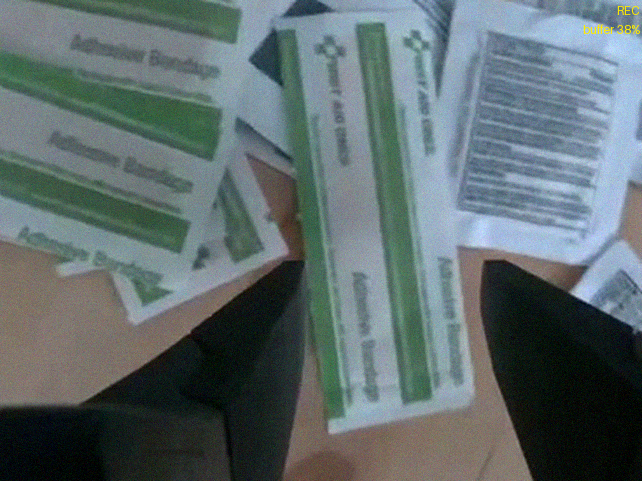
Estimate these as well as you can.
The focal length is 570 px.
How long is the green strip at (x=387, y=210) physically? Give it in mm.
91 millimeters

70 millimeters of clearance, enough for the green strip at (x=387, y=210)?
yes

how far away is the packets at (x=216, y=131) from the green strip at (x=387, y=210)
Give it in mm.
41 millimeters

